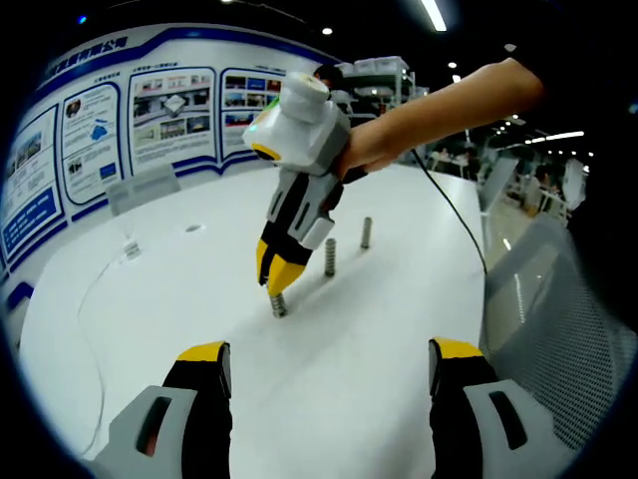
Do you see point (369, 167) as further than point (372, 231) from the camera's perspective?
No

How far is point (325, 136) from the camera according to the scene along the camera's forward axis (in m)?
0.15

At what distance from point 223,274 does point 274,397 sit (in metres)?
0.21

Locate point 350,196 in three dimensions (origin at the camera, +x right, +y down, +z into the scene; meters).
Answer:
(0.082, -0.160, 0.684)

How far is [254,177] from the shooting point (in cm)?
97.8

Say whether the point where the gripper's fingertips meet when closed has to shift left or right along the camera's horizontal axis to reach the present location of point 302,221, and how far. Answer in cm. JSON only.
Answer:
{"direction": "left", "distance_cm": 2.4}

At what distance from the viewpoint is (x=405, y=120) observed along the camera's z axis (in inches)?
6.58

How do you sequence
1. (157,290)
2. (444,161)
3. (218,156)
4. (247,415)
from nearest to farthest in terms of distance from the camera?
(247,415), (157,290), (218,156), (444,161)

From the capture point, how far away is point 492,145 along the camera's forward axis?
11.311ft

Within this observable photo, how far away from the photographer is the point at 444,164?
4432 millimetres

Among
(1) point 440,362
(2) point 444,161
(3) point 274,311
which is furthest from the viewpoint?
(2) point 444,161

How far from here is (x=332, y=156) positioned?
0.541 feet

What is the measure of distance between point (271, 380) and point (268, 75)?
296.4cm

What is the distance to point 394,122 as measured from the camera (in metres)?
0.17

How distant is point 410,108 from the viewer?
165 mm

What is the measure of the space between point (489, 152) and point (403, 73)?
137.39 inches

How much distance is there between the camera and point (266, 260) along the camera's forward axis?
218 mm

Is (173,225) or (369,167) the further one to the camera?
(173,225)

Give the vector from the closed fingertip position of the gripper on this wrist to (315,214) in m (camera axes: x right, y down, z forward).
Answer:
(-0.012, -0.084, 0.059)

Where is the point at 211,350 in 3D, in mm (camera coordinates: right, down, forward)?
(-56, 52, 84)

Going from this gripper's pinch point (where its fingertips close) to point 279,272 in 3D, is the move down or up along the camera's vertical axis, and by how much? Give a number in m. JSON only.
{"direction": "up", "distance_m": 0.032}

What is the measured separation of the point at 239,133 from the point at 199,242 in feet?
7.32

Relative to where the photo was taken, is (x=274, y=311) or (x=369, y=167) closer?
(x=369, y=167)

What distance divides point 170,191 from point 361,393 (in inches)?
47.73

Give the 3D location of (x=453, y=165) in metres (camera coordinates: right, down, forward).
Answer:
(3.172, -1.971, 4.295)

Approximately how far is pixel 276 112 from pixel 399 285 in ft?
0.88

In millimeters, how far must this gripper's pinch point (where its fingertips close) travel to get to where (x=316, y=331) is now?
114
